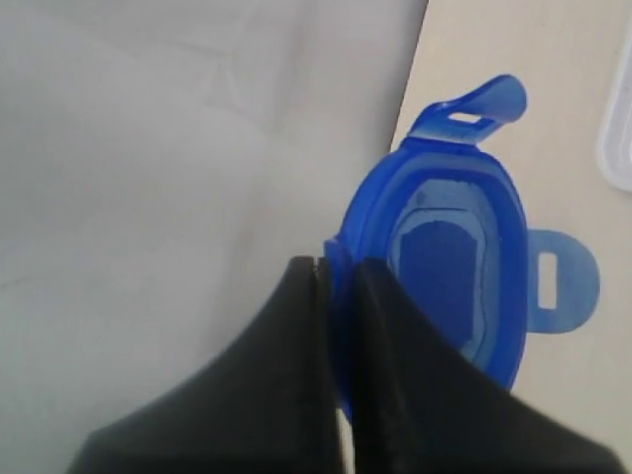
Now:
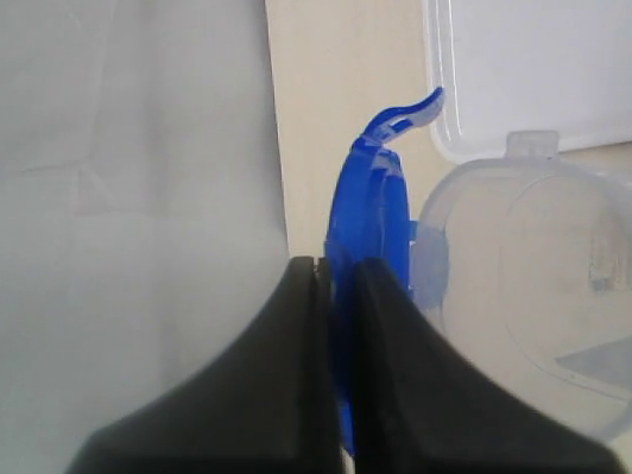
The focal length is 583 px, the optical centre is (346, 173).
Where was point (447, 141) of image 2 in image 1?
[615, 161]
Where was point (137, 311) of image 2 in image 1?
[222, 217]
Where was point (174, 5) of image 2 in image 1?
out of view
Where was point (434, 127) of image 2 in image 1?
[601, 142]
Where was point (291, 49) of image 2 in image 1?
[451, 23]
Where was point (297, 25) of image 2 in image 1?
[467, 1]
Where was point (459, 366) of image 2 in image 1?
on the gripper
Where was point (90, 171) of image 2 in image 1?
[229, 67]
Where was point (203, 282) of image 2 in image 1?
[288, 215]
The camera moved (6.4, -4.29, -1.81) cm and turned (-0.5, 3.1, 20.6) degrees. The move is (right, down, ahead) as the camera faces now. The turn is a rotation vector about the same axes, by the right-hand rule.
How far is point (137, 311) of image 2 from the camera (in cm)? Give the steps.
In image 1: (222, 217)
Lens distortion: small
With the camera's turn undone = (222, 217) rotated by (0.5, -3.1, -20.6) degrees = (212, 259)
Shift in x = 212 - 137 = 75 px
Pixels from centre = 212 - 346 = -134 px
Depth = (focal length * move right - pixels from centre * move ahead) / shift = (583 * 6.4 - (-134) * (-1.81)) / 75 = (3731.2 - 242.54) / 75 = 3488.66 / 75 = 46.5 cm
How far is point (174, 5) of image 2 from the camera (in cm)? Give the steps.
In image 1: out of view, so can't triangulate
Depth ≈ 54.6 cm
